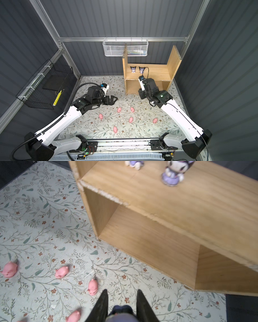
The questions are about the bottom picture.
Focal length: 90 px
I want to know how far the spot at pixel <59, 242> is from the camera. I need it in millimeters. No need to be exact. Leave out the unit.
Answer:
377
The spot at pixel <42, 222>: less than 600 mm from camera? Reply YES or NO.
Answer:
YES
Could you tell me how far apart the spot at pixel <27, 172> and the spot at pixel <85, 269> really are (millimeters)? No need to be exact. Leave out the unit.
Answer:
607
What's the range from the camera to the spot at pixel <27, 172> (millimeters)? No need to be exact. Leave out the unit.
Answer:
475
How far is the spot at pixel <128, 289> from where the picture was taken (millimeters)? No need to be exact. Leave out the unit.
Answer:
360
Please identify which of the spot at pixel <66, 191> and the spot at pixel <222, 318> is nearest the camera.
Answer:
spot at pixel <222, 318>
